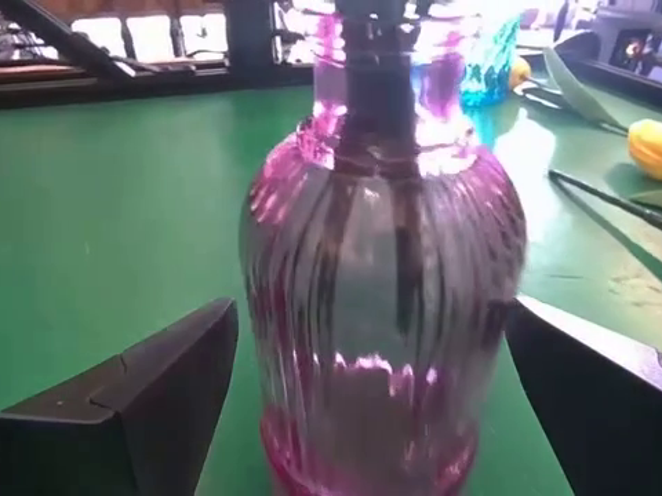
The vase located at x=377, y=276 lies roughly 29 mm from the fingertips.
